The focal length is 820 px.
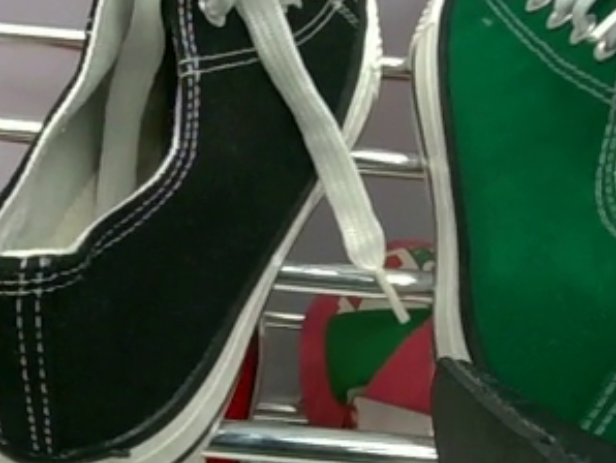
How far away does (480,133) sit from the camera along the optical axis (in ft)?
0.79

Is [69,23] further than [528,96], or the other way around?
[69,23]

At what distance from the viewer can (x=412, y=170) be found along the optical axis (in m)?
0.28

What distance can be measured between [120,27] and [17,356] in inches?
3.08

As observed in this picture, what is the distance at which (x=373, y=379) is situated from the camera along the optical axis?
13.61 inches

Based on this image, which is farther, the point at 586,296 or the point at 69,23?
the point at 69,23

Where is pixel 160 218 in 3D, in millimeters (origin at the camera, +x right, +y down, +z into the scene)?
(-30, -3, 165)

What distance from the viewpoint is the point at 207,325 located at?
6.69 inches

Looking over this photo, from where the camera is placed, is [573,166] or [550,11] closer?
[573,166]

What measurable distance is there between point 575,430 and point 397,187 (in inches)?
12.04

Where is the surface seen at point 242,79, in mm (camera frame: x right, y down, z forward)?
(-15, -34, 186)

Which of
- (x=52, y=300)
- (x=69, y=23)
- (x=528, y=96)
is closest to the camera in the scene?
(x=52, y=300)

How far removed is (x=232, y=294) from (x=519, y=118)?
10.7 centimetres

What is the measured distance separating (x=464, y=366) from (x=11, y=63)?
0.29 meters

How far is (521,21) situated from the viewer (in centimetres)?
26.8

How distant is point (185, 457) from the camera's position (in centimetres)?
16.8

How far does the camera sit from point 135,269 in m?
0.16

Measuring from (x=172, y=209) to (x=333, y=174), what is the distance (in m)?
0.05

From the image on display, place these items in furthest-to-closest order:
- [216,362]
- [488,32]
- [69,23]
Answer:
[69,23] → [488,32] → [216,362]

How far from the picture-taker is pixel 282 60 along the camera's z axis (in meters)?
0.19

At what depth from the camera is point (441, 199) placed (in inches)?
9.52

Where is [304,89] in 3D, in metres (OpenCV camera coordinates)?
(-0.001, -0.033, 0.194)

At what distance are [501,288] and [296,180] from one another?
2.12 inches
